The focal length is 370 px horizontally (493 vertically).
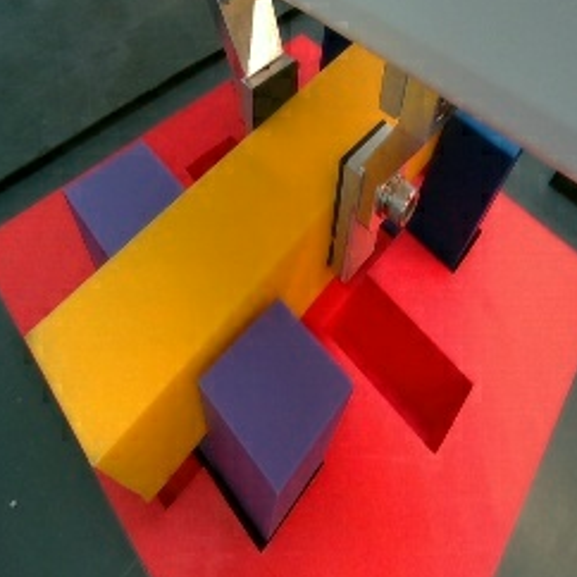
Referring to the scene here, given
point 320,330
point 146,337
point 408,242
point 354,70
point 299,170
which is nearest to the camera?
point 146,337

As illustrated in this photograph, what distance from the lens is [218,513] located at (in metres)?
0.133

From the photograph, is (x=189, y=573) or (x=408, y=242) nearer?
(x=189, y=573)

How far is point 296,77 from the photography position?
0.447ft

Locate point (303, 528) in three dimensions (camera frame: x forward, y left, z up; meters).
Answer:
(0.134, -0.006, -0.065)

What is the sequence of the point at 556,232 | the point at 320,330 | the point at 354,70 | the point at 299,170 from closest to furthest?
the point at 299,170
the point at 354,70
the point at 320,330
the point at 556,232

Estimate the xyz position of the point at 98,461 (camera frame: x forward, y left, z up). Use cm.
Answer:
(8.1, 4.2, -2.9)

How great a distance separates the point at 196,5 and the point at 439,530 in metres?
0.344

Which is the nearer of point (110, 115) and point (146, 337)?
point (146, 337)

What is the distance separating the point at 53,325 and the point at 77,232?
10.1 cm

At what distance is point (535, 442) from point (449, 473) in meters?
0.041

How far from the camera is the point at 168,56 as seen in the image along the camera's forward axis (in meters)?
0.315

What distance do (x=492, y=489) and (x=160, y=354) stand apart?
0.133 metres

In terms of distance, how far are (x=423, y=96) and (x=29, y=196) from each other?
0.274 metres

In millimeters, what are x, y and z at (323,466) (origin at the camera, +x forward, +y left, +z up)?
(144, -13, -52)

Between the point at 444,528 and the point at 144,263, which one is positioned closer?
the point at 144,263

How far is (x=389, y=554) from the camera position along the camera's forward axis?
0.436ft

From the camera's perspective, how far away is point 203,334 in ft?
0.312

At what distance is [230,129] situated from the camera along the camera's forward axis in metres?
0.224

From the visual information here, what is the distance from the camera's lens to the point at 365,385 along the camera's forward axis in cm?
16.1

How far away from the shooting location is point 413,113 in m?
0.097

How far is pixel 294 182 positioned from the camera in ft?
0.393

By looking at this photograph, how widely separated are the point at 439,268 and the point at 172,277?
0.468 ft
